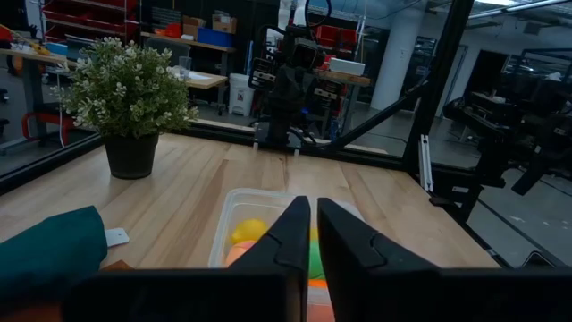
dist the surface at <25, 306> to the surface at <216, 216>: 8.9 in.
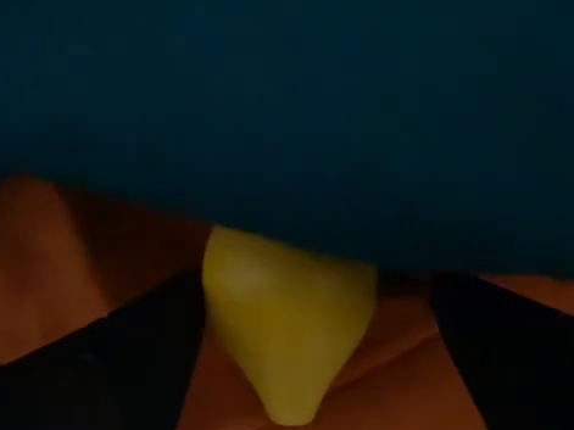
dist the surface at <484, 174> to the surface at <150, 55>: 1.9 in.
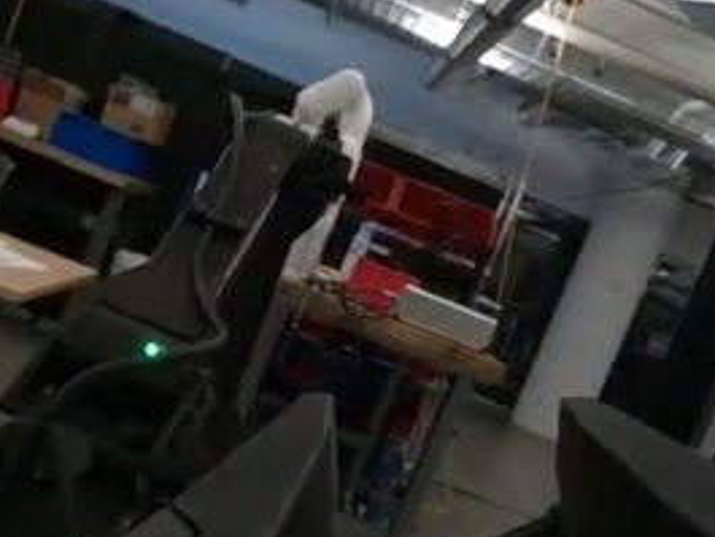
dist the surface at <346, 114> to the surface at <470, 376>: 33.9 in.
